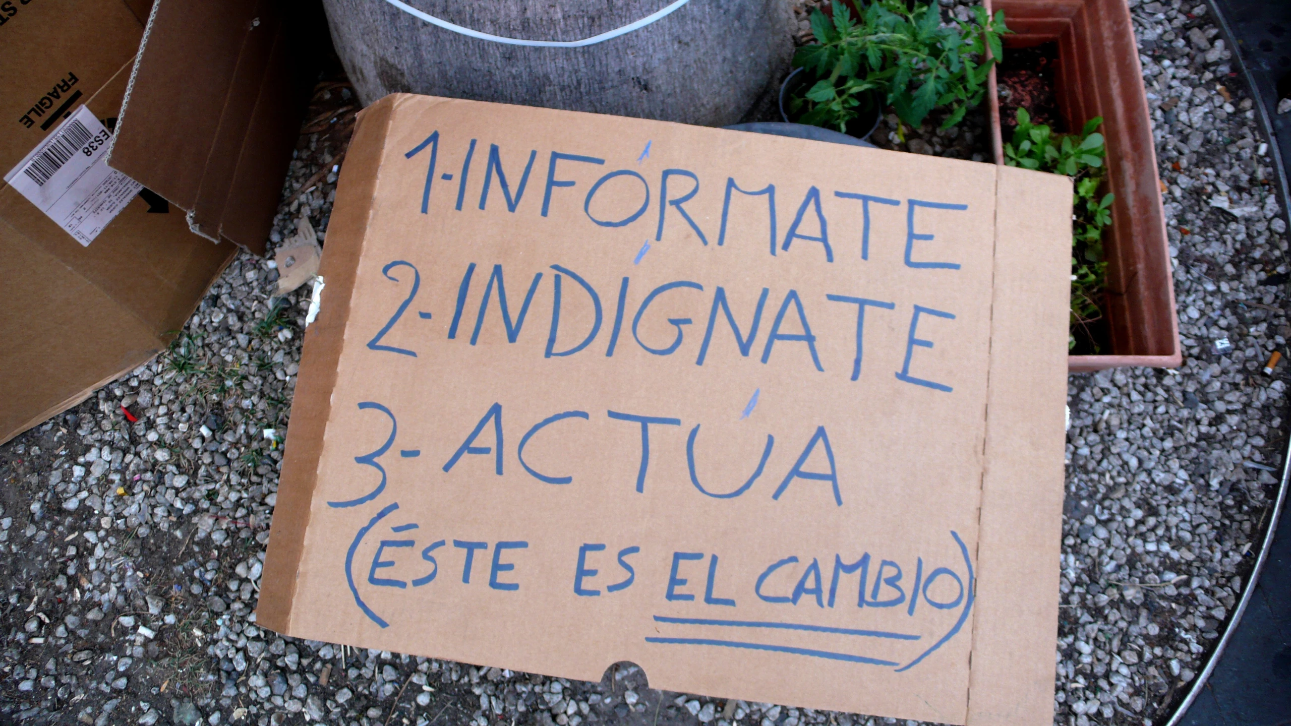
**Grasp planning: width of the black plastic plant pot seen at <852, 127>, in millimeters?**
111 mm

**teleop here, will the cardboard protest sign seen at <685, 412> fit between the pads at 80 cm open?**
yes

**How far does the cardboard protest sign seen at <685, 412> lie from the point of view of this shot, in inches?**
23.1 in

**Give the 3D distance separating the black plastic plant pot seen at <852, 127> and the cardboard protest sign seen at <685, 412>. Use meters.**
0.459 m

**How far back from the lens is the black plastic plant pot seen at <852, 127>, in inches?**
34.9 in

